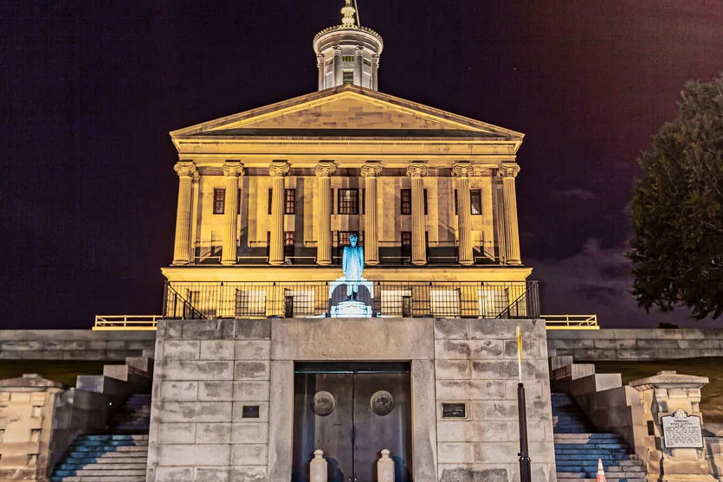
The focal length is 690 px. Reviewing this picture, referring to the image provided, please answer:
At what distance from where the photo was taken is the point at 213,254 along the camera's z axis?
5318cm

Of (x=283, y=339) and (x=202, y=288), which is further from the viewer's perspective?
(x=202, y=288)

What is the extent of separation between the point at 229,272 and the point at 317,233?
292 inches

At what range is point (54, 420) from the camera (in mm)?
19600

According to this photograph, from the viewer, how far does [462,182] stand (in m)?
53.7

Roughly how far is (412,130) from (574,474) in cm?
3824

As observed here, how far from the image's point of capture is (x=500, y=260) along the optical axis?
5229 centimetres

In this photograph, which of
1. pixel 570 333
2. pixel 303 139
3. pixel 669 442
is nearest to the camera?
pixel 669 442

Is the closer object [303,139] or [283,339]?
[283,339]

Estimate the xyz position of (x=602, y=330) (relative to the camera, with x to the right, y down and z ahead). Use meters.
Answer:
(12.10, 4.48, 34.86)

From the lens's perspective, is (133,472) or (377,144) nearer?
(133,472)

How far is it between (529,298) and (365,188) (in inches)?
1299

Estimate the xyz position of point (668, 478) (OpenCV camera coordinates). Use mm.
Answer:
(8138, 6318, 18471)

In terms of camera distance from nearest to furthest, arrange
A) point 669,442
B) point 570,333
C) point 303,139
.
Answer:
point 669,442 → point 570,333 → point 303,139

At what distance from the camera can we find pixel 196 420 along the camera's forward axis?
770 inches

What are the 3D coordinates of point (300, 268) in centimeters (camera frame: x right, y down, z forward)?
(-434, 195, 4908)

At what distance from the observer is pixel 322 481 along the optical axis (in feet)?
64.3

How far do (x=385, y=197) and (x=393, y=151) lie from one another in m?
3.71

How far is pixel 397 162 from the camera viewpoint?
54.0m

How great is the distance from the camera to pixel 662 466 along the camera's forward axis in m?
18.7

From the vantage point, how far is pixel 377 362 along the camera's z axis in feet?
68.0

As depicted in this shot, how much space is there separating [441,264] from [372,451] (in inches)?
1268

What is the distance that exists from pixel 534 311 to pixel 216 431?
9.91 m
